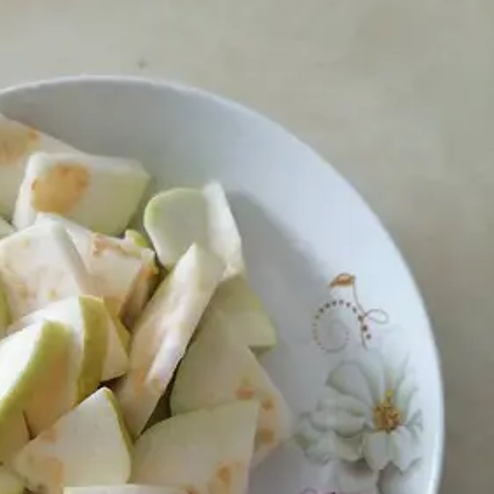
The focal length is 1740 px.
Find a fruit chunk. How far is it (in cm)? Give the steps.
Pixel: (166, 334)
Opposite edges: (126, 423), (205, 250)
Size in the image = sqrt((205 - 126)^2 + (423 - 250)^2) = 190 px
True size ≈ 5.4 cm
Distance from the camera = focal length * true size / size in the image = 1740 * 5.4 / 190 = 49.5 cm
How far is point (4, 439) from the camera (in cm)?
49.2
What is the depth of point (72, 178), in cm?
51.1
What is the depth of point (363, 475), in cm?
50.9
